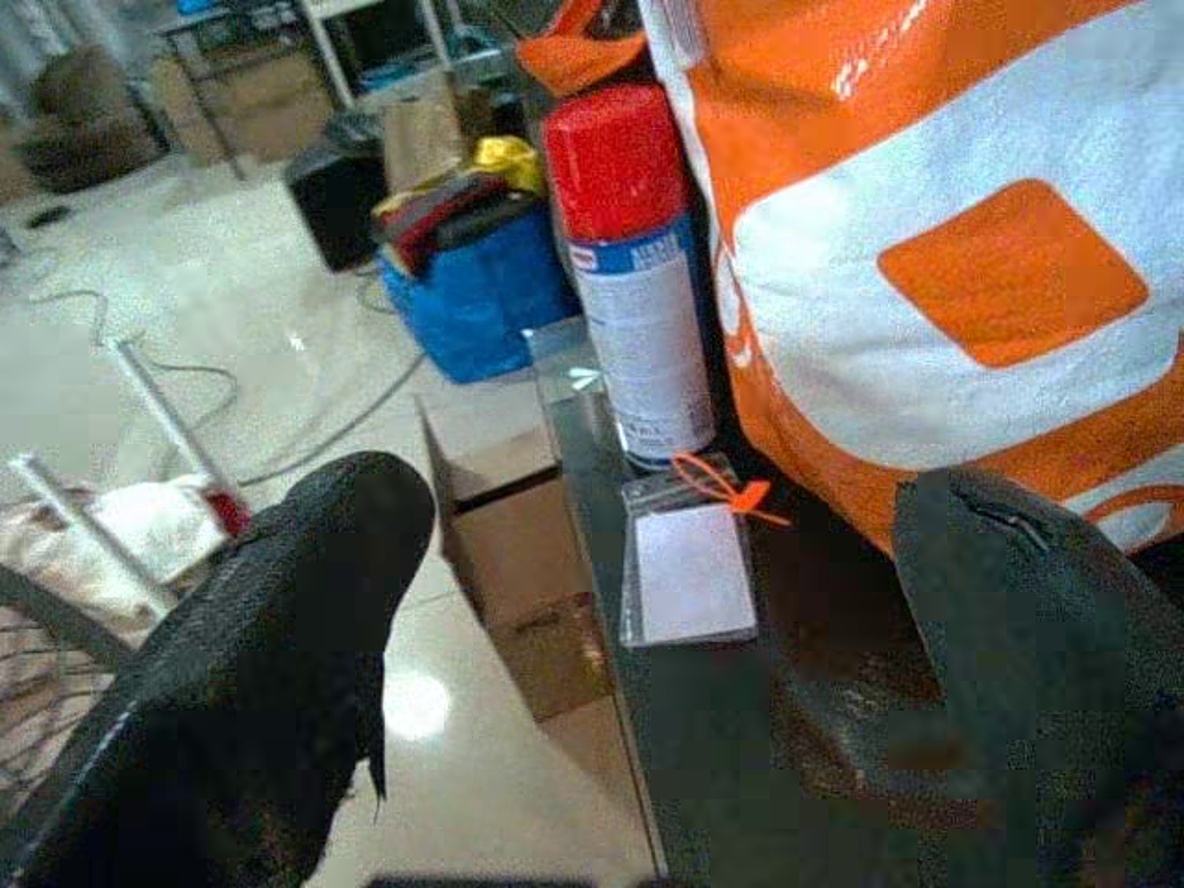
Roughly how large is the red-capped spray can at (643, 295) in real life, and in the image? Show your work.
Actual size: about 19.0 cm
Endpoints: (601, 91), (676, 451)
Apparent size = sqrt((676 - 601)^2 + (451 - 91)^2) = 368 px
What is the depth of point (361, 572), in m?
0.08
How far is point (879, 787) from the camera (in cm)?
28.0
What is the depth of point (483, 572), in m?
0.87
